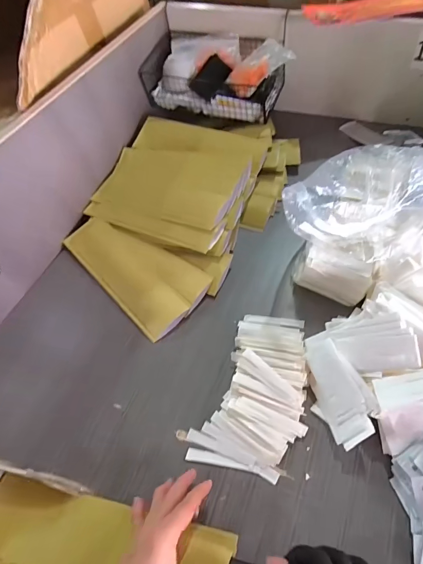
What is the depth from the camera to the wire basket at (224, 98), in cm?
74.3
